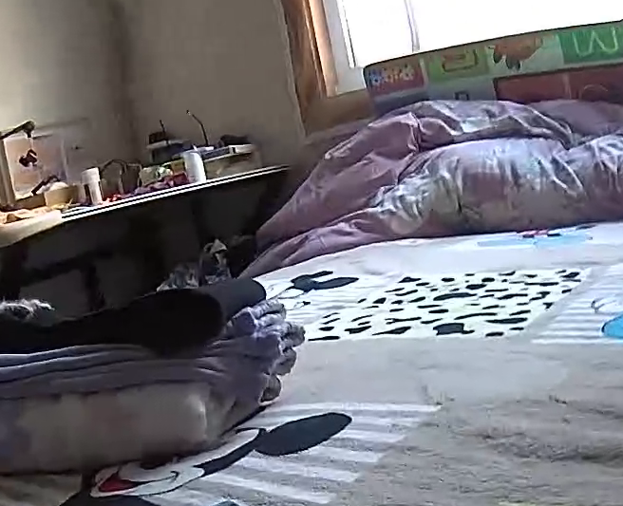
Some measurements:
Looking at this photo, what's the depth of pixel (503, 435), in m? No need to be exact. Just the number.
0.37

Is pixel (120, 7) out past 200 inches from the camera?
Nope

